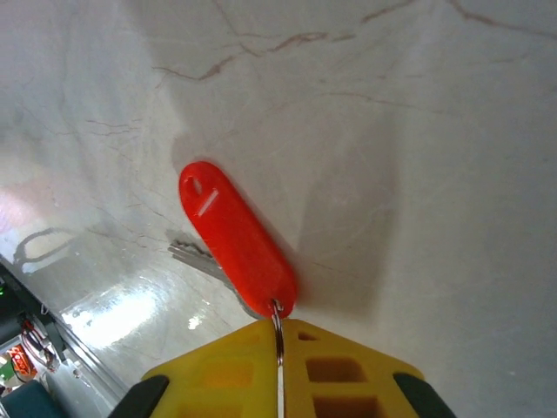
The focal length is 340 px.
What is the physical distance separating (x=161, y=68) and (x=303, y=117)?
44 millimetres

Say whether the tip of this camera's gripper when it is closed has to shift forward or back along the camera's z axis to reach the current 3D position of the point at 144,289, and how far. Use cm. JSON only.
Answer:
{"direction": "forward", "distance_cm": 6.5}

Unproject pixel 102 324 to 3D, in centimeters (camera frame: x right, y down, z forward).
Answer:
(-11.9, 7.9, 23.5)

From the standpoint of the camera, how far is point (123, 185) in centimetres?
12.9

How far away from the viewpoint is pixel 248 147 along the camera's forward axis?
3.15 inches

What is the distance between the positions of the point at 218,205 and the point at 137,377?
202 millimetres

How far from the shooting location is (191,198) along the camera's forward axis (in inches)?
3.77

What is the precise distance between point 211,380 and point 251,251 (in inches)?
1.25

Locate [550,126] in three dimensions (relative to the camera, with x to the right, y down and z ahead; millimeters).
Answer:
(36, -11, 45)

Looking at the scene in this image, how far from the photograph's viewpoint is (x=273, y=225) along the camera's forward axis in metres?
0.085

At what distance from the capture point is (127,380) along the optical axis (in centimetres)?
25.6

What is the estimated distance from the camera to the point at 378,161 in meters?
0.061

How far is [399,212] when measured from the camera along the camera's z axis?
6.3 cm

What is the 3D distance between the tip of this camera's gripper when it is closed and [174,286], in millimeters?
60

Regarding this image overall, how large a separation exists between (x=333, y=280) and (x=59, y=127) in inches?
5.26

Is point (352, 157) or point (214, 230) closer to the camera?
point (352, 157)

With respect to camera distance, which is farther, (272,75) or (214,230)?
(214,230)

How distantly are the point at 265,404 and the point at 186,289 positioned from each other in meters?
0.082

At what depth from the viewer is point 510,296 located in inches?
2.22

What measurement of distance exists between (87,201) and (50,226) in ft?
0.277

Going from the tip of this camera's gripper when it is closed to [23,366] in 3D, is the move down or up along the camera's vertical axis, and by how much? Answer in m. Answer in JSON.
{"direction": "down", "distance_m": 0.328}

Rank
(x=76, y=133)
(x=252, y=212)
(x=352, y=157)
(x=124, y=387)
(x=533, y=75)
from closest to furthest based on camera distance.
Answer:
(x=533, y=75) < (x=352, y=157) < (x=252, y=212) < (x=76, y=133) < (x=124, y=387)

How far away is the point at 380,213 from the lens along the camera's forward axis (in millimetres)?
65

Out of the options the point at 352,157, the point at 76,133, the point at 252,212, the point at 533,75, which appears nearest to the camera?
the point at 533,75

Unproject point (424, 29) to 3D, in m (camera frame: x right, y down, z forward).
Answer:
(0.022, -0.026, 0.049)

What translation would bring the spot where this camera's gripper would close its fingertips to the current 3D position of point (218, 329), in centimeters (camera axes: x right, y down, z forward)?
(-2.2, 0.9, 3.5)

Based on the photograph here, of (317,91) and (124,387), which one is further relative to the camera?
(124,387)
